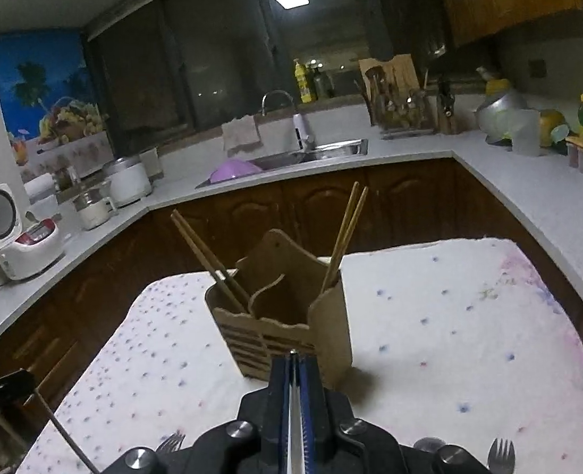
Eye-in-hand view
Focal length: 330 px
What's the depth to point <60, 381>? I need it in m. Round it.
0.90

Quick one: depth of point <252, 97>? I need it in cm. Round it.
191

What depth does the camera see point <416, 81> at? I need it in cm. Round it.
141

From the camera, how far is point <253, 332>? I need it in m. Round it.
0.35

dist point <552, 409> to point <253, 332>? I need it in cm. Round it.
35

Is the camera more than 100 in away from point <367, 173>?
no

